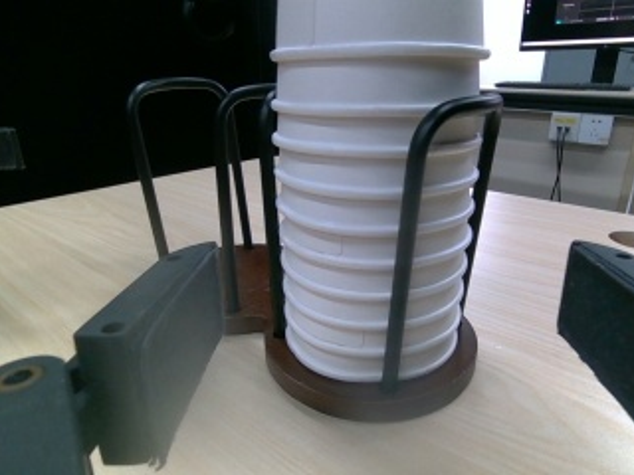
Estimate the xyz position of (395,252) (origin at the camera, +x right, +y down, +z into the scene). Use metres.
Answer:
(0.029, 0.006, 0.160)

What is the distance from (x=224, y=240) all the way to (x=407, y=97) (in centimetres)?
12.5

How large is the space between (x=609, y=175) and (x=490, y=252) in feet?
3.899

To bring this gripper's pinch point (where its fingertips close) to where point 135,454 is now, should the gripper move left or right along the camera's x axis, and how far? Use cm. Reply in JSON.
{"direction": "left", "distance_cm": 4.8}

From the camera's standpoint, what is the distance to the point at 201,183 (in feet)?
1.852

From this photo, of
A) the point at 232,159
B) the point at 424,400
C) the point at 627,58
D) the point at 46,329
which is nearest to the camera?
the point at 424,400

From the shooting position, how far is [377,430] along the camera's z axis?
0.172m

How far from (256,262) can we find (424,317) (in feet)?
0.511

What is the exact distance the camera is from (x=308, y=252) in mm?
172

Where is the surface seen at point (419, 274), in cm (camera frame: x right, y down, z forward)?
(4.0, 1.4, 16.5)

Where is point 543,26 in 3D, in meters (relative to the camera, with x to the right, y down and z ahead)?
(0.840, -0.783, 1.519)

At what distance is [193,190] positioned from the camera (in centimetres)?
53.1

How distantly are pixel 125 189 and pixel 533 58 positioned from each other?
233.5cm

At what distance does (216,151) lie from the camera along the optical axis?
210mm

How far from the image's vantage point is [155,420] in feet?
0.239

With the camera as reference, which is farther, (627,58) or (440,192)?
(627,58)

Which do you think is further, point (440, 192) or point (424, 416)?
point (424, 416)

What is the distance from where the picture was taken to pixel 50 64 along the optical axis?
1113mm

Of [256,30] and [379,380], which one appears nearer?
[379,380]

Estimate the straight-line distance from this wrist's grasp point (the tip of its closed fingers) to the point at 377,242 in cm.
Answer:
4.8

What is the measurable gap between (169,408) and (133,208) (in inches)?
16.76

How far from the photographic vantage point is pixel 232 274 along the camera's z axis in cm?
23.3

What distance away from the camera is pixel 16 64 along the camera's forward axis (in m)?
1.056

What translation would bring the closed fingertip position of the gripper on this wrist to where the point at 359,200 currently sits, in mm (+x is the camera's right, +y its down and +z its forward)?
(-3, -19, 43)

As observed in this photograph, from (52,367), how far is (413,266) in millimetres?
122

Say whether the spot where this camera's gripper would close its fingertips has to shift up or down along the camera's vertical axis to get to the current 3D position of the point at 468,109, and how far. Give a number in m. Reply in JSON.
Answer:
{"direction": "up", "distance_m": 0.049}

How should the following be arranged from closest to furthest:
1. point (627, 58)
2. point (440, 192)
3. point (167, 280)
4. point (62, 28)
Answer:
1. point (167, 280)
2. point (440, 192)
3. point (62, 28)
4. point (627, 58)
